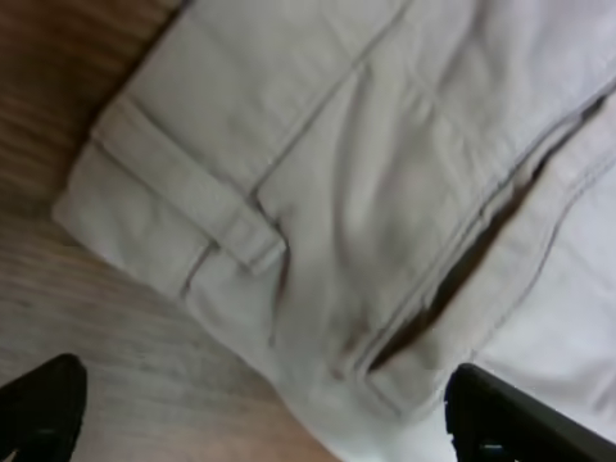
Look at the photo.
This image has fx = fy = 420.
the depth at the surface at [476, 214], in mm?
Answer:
158 millimeters
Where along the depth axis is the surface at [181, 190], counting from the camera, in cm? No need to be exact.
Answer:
12 centimeters
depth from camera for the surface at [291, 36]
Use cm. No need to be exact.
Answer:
12 centimeters
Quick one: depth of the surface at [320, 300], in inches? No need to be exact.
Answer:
6 inches
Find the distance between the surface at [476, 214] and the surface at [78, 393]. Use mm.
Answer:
138 millimeters
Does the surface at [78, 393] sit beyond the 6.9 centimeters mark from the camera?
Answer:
yes
